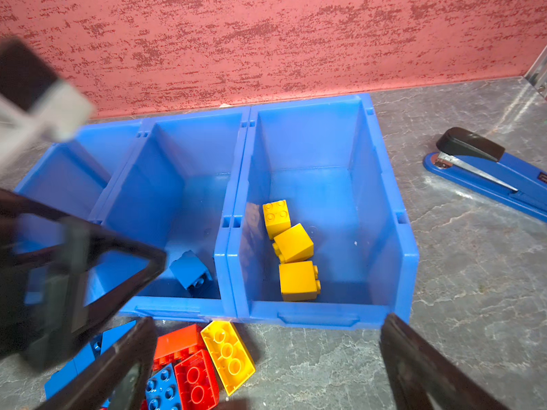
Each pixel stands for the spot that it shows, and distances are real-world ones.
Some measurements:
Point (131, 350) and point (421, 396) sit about 10.0 cm from each other.
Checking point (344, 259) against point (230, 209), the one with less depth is point (230, 209).
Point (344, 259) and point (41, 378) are 38.8 cm apart.
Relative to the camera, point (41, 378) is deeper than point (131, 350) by 18.7 cm.
